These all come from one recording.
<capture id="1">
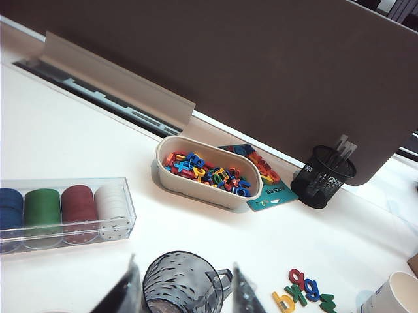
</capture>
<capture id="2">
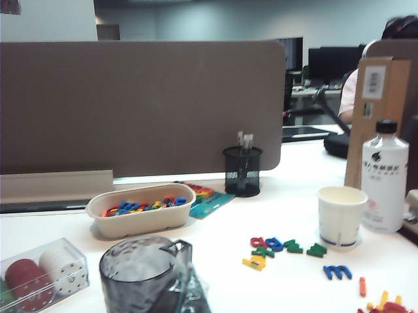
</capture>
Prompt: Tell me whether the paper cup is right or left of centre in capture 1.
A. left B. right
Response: B

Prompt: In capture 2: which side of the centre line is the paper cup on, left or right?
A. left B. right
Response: B

